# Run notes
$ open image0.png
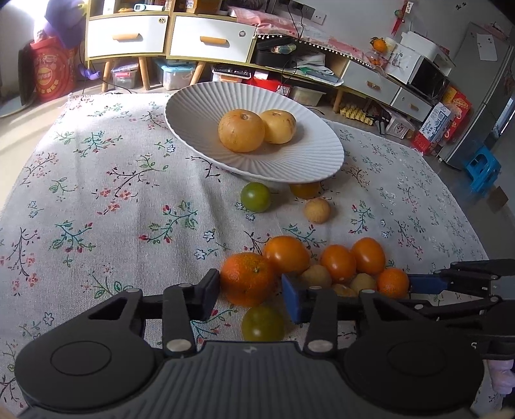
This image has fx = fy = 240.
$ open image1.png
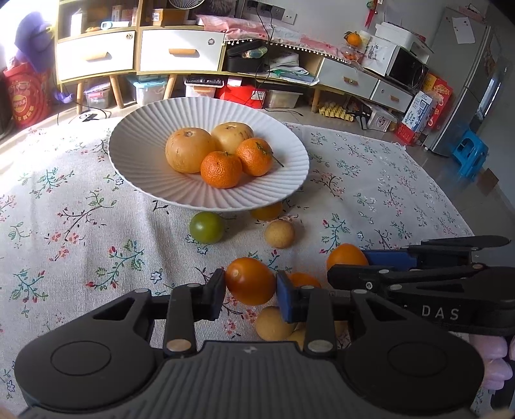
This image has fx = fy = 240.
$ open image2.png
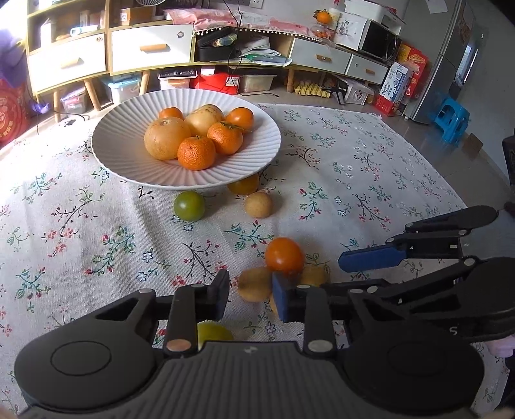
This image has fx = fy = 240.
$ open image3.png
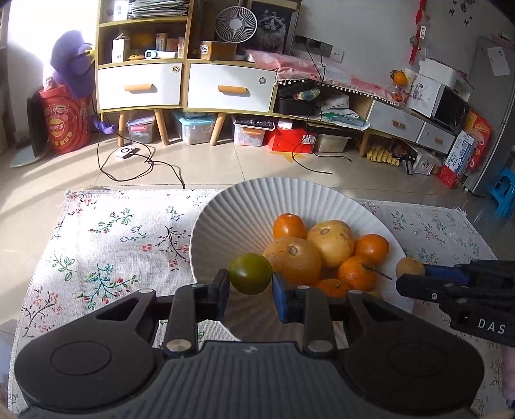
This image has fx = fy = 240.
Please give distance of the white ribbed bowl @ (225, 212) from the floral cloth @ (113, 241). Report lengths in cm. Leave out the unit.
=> 11.2
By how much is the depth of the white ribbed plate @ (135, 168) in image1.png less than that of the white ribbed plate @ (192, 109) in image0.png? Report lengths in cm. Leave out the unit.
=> 6.1
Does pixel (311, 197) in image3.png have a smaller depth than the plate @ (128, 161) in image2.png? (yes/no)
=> No.
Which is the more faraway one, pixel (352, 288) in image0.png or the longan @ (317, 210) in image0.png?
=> longan @ (317, 210) in image0.png
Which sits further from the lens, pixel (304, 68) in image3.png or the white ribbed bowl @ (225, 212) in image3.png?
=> pixel (304, 68) in image3.png
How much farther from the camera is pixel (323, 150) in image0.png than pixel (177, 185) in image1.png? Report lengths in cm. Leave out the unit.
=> 6.4
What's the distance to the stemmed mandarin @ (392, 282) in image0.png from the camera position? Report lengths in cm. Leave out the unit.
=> 16.6
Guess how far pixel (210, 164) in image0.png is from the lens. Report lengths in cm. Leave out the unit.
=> 22.3
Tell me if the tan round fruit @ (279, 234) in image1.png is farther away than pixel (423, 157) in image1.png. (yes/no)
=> No.
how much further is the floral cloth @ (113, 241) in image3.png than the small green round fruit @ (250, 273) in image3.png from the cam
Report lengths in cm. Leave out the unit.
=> 6.1
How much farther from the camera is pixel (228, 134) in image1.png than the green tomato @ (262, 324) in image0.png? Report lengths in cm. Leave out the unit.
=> 9.9
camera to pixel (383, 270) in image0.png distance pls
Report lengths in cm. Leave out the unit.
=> 18.5
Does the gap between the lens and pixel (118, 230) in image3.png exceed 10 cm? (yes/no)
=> Yes.
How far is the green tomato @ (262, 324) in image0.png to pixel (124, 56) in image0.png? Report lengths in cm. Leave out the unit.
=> 110.8
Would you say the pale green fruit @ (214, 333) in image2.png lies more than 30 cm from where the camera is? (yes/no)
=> No.
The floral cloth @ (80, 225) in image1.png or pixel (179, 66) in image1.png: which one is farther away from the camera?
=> pixel (179, 66) in image1.png
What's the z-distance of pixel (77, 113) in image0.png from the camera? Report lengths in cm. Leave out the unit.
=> 23.1
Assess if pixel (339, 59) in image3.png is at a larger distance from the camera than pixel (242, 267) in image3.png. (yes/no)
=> Yes.
